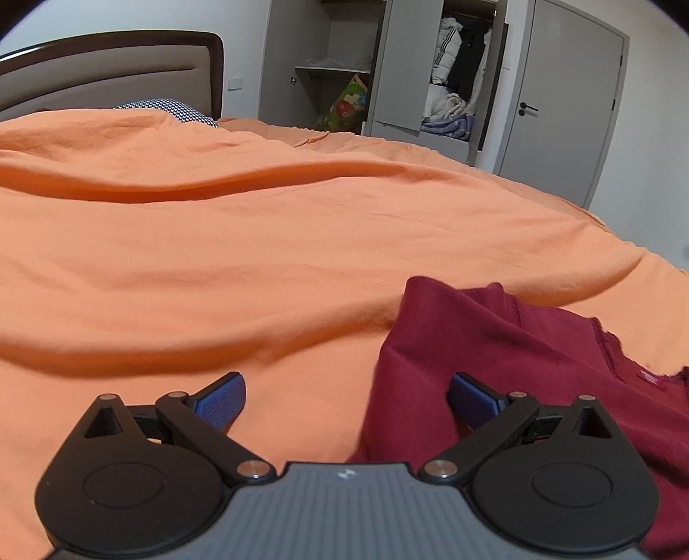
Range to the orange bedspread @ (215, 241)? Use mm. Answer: Approximately 232 millimeters.
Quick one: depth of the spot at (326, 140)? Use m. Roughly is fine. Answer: Approximately 1.25 meters.
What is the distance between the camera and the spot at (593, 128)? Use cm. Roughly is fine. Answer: Approximately 172 centimeters.
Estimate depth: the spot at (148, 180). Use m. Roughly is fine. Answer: Approximately 0.29 meters.
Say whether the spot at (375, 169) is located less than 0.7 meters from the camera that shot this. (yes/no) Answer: Yes.
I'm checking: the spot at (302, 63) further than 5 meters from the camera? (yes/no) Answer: No.
